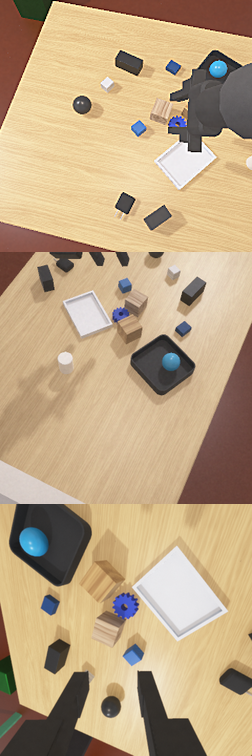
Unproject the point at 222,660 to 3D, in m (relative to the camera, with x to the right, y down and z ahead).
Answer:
(0.151, 0.048, 0.270)

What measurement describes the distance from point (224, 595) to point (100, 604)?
189mm

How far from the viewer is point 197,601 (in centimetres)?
24.4

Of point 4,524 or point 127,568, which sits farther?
point 4,524

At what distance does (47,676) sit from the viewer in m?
0.420

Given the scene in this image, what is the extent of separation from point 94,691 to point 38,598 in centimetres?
23.2

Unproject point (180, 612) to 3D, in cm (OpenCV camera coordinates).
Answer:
(8.2, -2.5, 25.7)

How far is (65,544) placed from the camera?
0.268 metres

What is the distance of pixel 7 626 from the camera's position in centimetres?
39.1

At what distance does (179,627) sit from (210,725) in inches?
8.26

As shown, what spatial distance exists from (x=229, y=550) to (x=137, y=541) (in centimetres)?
11.7

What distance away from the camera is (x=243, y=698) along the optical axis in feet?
0.934

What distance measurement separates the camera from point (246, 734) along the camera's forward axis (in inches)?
12.23

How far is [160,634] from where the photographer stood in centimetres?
28.4

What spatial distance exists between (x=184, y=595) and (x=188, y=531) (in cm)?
8.0

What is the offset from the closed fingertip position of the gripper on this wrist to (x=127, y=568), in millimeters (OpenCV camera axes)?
(15, -139, 99)

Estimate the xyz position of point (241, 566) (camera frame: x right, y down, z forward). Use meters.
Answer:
(0.143, -0.079, 0.215)

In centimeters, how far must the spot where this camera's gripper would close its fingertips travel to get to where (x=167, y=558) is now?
16.9

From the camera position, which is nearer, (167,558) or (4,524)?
(167,558)

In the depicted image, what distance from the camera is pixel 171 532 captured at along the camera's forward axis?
22.2cm

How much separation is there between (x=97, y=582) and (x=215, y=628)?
7.19 inches

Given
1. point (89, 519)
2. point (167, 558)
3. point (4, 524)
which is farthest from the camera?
point (4, 524)

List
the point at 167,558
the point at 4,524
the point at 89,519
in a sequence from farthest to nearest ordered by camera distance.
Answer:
the point at 4,524 → the point at 89,519 → the point at 167,558

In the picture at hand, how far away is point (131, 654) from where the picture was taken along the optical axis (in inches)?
11.33

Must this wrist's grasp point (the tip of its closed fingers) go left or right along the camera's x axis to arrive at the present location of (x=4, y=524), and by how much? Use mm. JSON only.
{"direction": "left", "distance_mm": 198}

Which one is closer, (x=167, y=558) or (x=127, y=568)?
(x=167, y=558)
